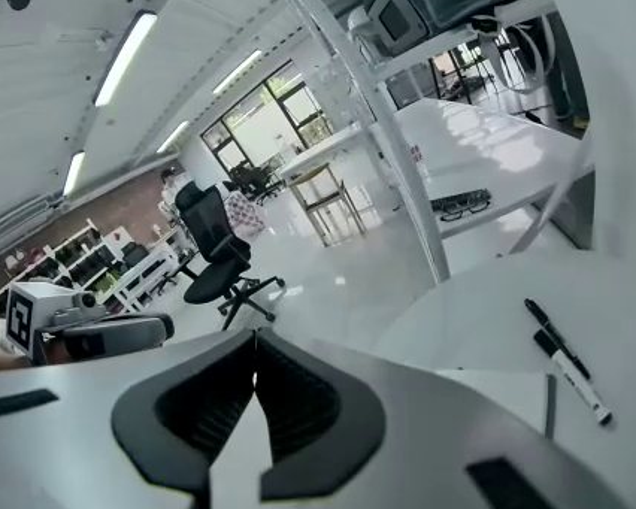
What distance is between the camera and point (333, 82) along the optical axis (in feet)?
12.178

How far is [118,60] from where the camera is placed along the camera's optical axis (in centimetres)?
103.4

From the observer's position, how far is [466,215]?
56.8cm

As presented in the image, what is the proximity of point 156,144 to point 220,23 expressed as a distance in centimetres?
263.5

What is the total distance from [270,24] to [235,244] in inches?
149.55

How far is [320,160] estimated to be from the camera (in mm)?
1794

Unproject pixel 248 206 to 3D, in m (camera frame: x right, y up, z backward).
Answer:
(-1.032, 0.715, -3.218)

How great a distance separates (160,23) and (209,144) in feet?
8.614

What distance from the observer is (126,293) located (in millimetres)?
2242

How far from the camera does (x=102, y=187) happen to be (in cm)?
293.7

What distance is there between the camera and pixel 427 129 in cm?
119.6

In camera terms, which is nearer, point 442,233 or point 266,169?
point 442,233

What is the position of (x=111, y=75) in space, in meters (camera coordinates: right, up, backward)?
(-1.861, 1.673, -1.116)

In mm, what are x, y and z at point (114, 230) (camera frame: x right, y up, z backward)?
(-3876, 344, -3201)

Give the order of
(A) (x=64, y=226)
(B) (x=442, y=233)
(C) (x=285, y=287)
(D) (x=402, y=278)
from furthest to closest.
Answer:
(A) (x=64, y=226), (C) (x=285, y=287), (D) (x=402, y=278), (B) (x=442, y=233)

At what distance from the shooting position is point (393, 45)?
478 millimetres

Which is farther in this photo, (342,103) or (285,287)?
(342,103)

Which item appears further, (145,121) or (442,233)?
(145,121)

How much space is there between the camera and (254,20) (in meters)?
2.269

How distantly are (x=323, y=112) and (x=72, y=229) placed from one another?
549.7 cm

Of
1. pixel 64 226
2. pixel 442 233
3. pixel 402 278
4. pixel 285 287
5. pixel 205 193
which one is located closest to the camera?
pixel 442 233

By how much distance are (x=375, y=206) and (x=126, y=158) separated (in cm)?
465.9

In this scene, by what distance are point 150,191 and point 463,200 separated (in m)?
5.056
